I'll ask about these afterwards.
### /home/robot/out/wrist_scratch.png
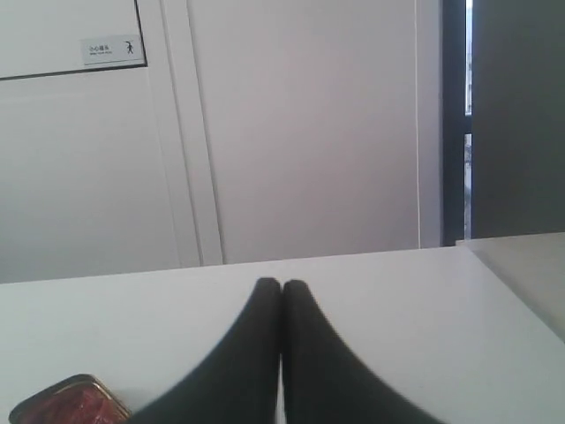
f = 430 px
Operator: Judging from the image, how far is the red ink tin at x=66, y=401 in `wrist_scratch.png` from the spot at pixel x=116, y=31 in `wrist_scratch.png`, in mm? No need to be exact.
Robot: Around 835 mm.
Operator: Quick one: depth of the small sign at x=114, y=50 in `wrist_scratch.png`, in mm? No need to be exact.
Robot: Around 1024 mm.
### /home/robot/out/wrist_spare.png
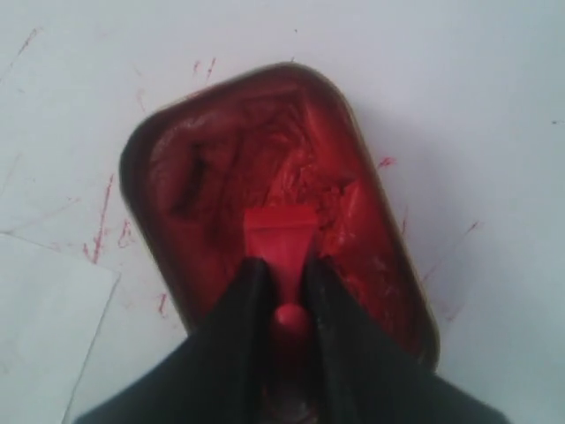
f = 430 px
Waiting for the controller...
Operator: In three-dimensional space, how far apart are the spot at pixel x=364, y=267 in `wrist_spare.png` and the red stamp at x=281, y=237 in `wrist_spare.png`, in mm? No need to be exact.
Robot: Around 43 mm.
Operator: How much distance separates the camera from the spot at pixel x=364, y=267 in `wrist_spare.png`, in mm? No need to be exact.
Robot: Around 141 mm.
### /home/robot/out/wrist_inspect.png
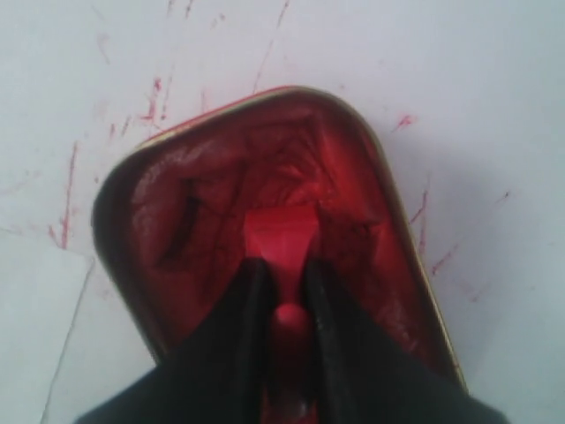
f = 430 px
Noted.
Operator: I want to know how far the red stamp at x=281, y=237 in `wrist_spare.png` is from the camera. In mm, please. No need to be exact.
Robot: Around 110 mm.
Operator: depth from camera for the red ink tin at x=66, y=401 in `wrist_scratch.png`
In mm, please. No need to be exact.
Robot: Around 436 mm.
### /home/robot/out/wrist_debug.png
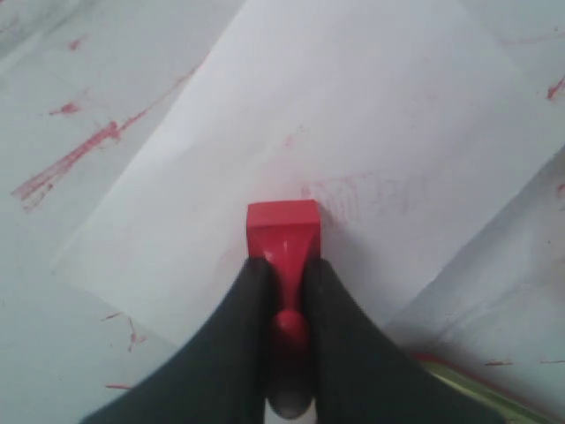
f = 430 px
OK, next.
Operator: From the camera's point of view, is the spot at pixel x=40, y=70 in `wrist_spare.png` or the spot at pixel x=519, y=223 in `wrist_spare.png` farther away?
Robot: The spot at pixel x=519, y=223 in `wrist_spare.png`.
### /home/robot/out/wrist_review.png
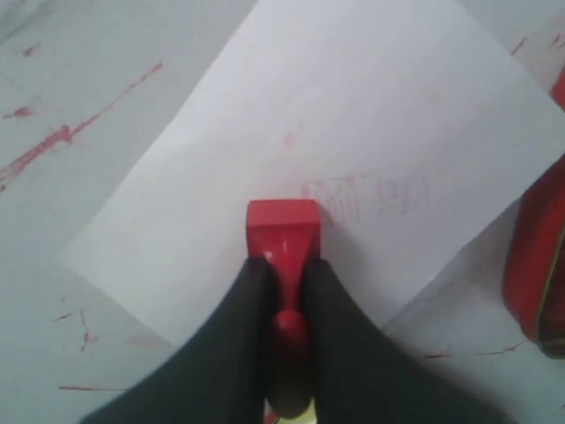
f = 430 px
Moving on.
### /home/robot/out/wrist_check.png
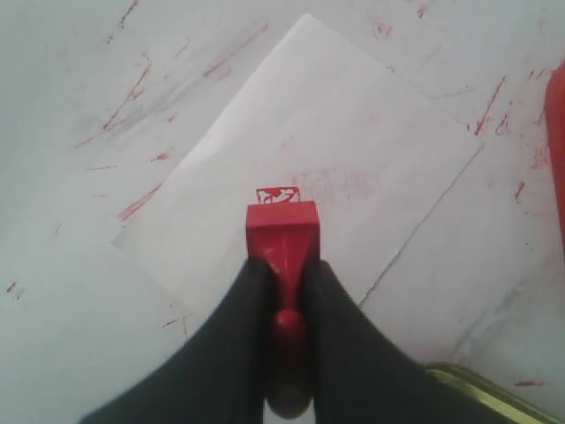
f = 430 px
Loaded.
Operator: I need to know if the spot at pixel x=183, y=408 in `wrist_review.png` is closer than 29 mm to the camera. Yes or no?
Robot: No.
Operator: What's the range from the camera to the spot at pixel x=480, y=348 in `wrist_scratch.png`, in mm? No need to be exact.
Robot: Around 472 mm.
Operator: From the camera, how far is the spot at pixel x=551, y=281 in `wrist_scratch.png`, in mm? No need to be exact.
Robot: Around 602 mm.
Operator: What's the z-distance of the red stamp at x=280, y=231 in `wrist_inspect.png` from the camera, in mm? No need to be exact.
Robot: Around 110 mm.
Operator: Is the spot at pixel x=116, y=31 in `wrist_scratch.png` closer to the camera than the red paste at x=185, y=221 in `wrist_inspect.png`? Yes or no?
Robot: No.
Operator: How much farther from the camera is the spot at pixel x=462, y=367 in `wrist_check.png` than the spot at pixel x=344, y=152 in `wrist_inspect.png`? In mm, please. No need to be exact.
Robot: 66 mm.
